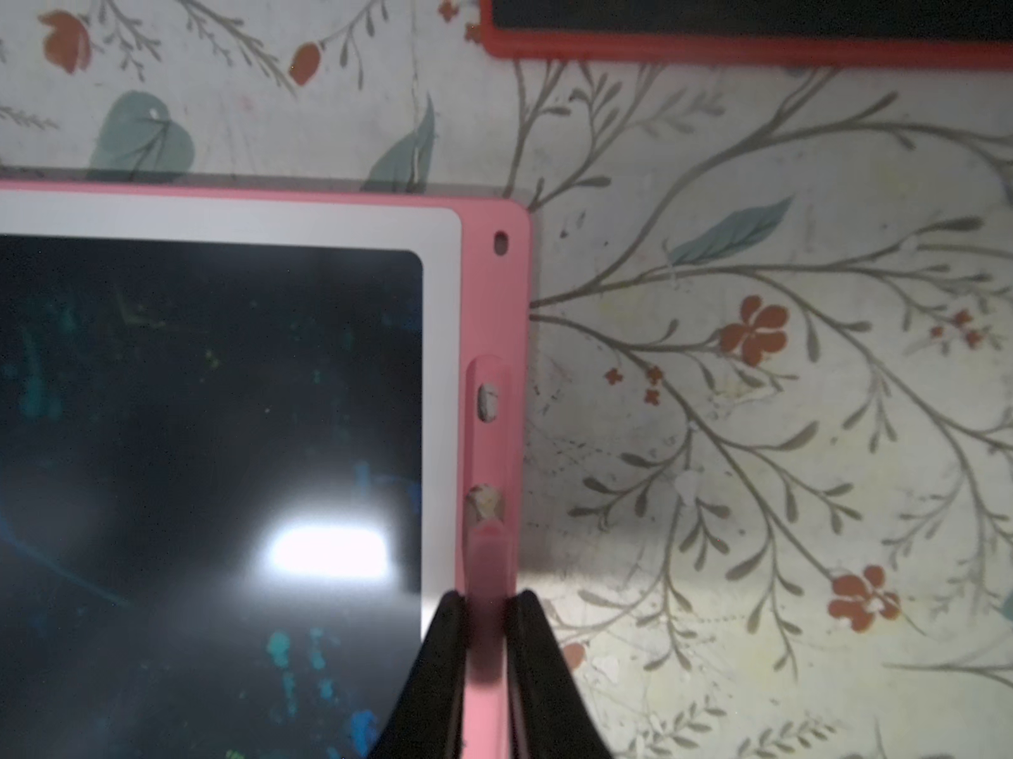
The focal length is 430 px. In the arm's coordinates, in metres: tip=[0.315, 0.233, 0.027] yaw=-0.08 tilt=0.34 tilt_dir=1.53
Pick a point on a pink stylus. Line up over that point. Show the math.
Pink stylus: at (488, 558)
Where the gripper would land: (497, 613)
Offset right in the picture ~ -0.002 m
Offset up in the picture ~ 0.010 m
Picture right, in the arm's axes = (cos(yaw), sin(yaw)) = (cos(-0.08), sin(-0.08)) = (0.997, -0.080)
Picture up, in the arm's axes = (-sin(yaw), cos(yaw)) = (0.080, 0.997)
Move = offset right * picture right + offset up * picture up = -0.002 * (0.997, -0.080) + 0.010 * (0.080, 0.997) = (-0.001, 0.010) m
Goal = tip + move = (0.315, 0.233) + (-0.001, 0.010) = (0.314, 0.243) m
Length of the move = sqrt((-0.001)**2 + 0.010**2) = 0.010 m
Lined up to begin with (within 0.02 m)? 0.010 < 0.02, so yes
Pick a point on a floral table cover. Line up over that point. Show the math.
Floral table cover: at (825, 394)
Where the gripper would land: (497, 613)
Offset right in the picture ~ 0.081 m
Offset up in the picture ~ 0.045 m
Picture right, in the arm's axes = (cos(yaw), sin(yaw)) = (cos(-0.08), sin(-0.08)) = (0.997, -0.080)
Picture up, in the arm's axes = (-sin(yaw), cos(yaw)) = (0.080, 0.997)
Move = offset right * picture right + offset up * picture up = 0.081 * (0.997, -0.080) + 0.045 * (0.080, 0.997) = (0.084, 0.038) m
Goal = tip + move = (0.315, 0.233) + (0.084, 0.038) = (0.399, 0.271) m
Length of the move = sqrt(0.084**2 + 0.038**2) = 0.092 m
Lined up to begin with (within 0.02 m)? 0.092 >= 0.02, so no
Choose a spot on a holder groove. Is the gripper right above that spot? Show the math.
Holder groove: at (488, 420)
Where the gripper would land: (497, 613)
Offset right in the picture ~ -0.002 m
Offset up in the picture ~ 0.039 m
Picture right, in the arm's axes = (cos(yaw), sin(yaw)) = (cos(-0.08), sin(-0.08)) = (0.997, -0.080)
Picture up, in the arm's axes = (-sin(yaw), cos(yaw)) = (0.080, 0.997)
Move = offset right * picture right + offset up * picture up = -0.002 * (0.997, -0.080) + 0.039 * (0.080, 0.997) = (0.001, 0.039) m
Goal = tip + move = (0.315, 0.233) + (0.001, 0.039) = (0.316, 0.272) m
Length of the move = sqrt(0.001**2 + 0.039**2) = 0.039 m
Lined up (within 0.02 m)? 0.039 >= 0.02, so no
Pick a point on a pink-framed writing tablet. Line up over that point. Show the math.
Pink-framed writing tablet: at (168, 219)
Where the gripper would land: (497, 613)
Offset right in the picture ~ -0.073 m
Offset up in the picture ~ 0.080 m
Picture right, in the arm's axes = (cos(yaw), sin(yaw)) = (cos(-0.08), sin(-0.08)) = (0.997, -0.080)
Picture up, in the arm's axes = (-sin(yaw), cos(yaw)) = (0.080, 0.997)
Move = offset right * picture right + offset up * picture up = -0.073 * (0.997, -0.080) + 0.080 * (0.080, 0.997) = (-0.066, 0.086) m
Goal = tip + move = (0.315, 0.233) + (-0.066, 0.086) = (0.249, 0.319) m
Length of the move = sqrt((-0.066)**2 + 0.086**2) = 0.108 m
Lined up to begin with (within 0.02 m)? 0.108 >= 0.02, so no
